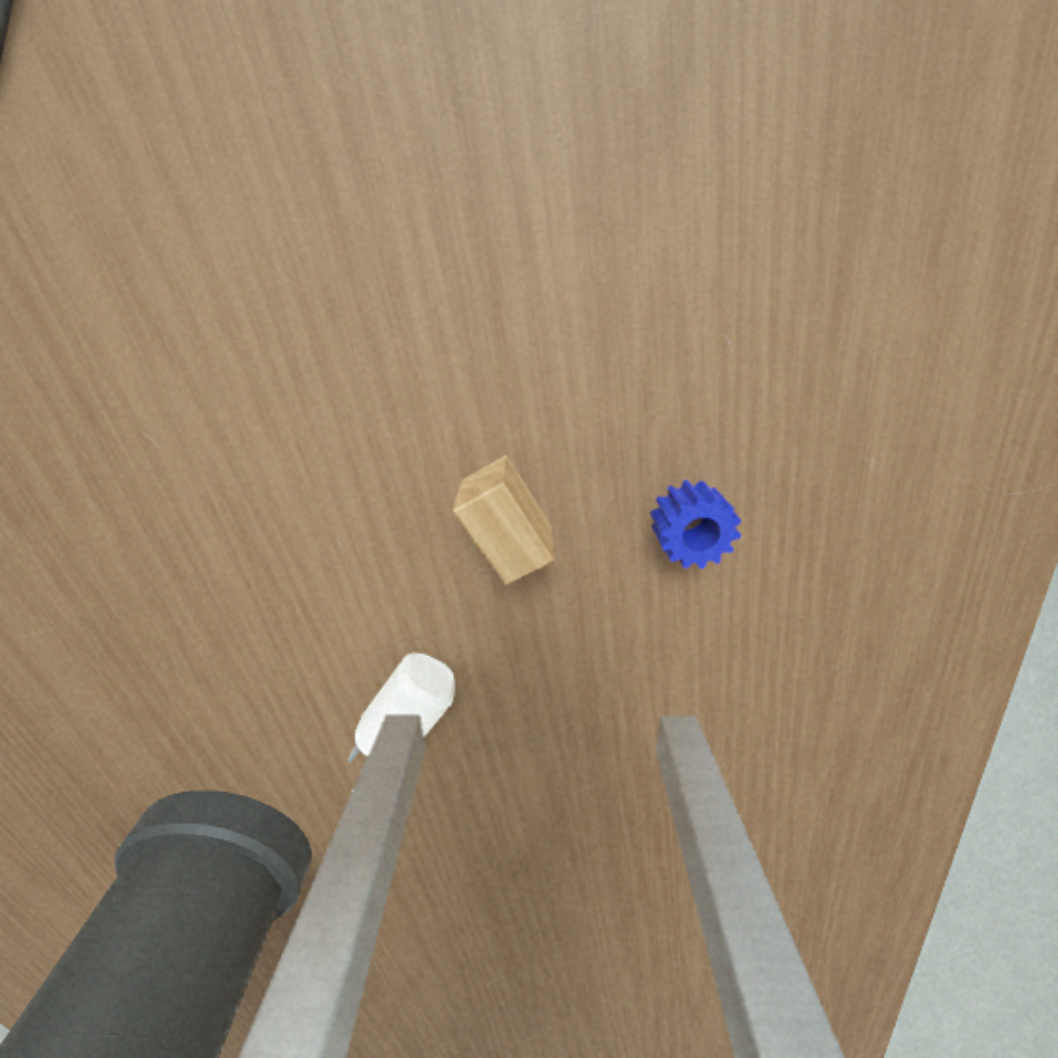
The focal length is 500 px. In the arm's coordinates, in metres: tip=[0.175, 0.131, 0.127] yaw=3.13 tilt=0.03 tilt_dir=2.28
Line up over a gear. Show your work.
Gear: at (703, 533)
Where the gripper would land: (534, 556)
Error right in the image: about 0.061 m
Error up in the image: about -0.003 m
Image right, in the arm's axes = (cos(yaw), sin(yaw)) = (cos(3.13), sin(3.13)) = (-1.000, 0.012)
Image up, in the arm's axes = (-sin(yaw), cos(yaw)) = (-0.012, -1.000)
Move = error right * image right + error up * image up = 0.061 * (-1.000, 0.012) + (-0.003) * (-0.012, -1.000) = (-0.061, 0.004) m
New position = tip + move = (0.175, 0.131) + (-0.061, 0.004) = (0.114, 0.135) m
Distance to move = sqrt((-0.061)^2 + 0.004^2) = 0.061 m
Lined up before the move (within 0.02 m)? 0.061 >= 0.02, so no
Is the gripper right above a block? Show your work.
Block: at (505, 520)
Where the gripper would land: (534, 556)
Error right in the image: about -0.008 m
Error up in the image: about 0.013 m
Image right, in the arm's axes = (cos(yaw), sin(yaw)) = (cos(3.13), sin(3.13)) = (-1.000, 0.012)
Image up, in the arm's axes = (-sin(yaw), cos(yaw)) = (-0.012, -1.000)
Move = error right * image right + error up * image up = -0.008 * (-1.000, 0.012) + 0.013 * (-0.012, -1.000) = (0.008, -0.013) m
New position = tip + move = (0.175, 0.131) + (0.008, -0.013) = (0.183, 0.118) m
Distance to move = sqrt(0.008^2 + (-0.013)^2) = 0.015 m
Lined up (within 0.02 m)? 0.015 < 0.02, so yes
